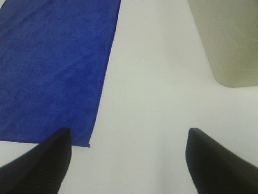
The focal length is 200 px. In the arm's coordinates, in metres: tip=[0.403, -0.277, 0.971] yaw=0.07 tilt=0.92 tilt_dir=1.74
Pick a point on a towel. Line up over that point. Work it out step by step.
Towel: at (52, 69)
Where the gripper would land: (143, 185)
Error right in the picture ≈ -0.179 m
Error up in the picture ≈ 0.221 m
Picture right, in the arm's axes = (cos(yaw), sin(yaw)) = (cos(0.07), sin(0.07)) = (0.998, 0.070)
Picture up, in the arm's axes = (-sin(yaw), cos(yaw)) = (-0.070, 0.998)
Move = error right × picture right + error up × picture up = -0.179 × (0.998, 0.070) + 0.221 × (-0.070, 0.998) = (-0.194, 0.208) m
New position = tip + move = (0.403, -0.277) + (-0.194, 0.208) = (0.209, -0.069) m
Length of the move = √((-0.194)² + 0.208²) = 0.284 m
Lined up already (within 0.02 m)? 0.284 ≥ 0.02, so no
